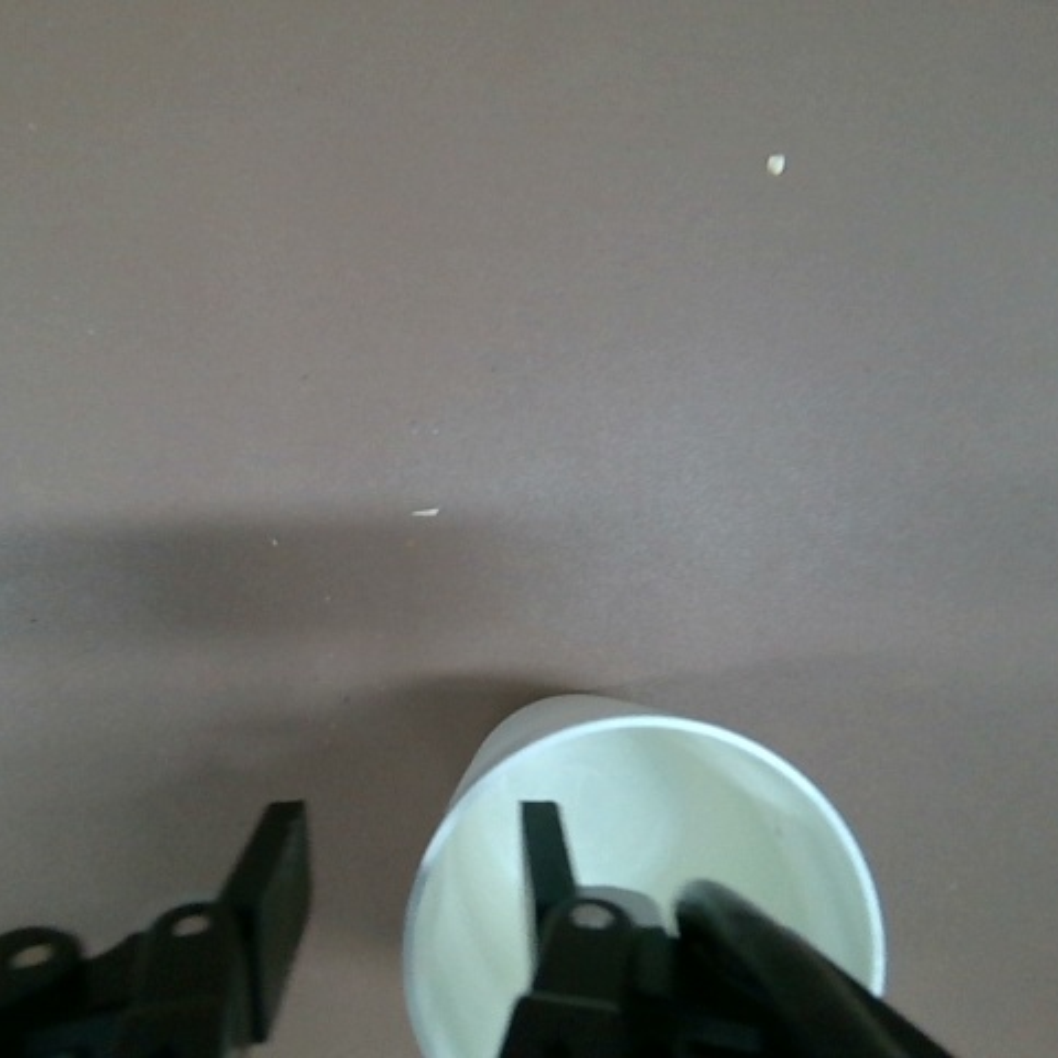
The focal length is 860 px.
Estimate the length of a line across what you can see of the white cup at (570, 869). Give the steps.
Physical size ~ 6.7 cm
Endpoints: (410, 896), (842, 824)
Size in the image = sqrt((842 - 410)**2 + (896 - 824)**2) = 438 px
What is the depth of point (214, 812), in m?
0.214
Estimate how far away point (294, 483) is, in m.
0.216
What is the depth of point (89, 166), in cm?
21.8
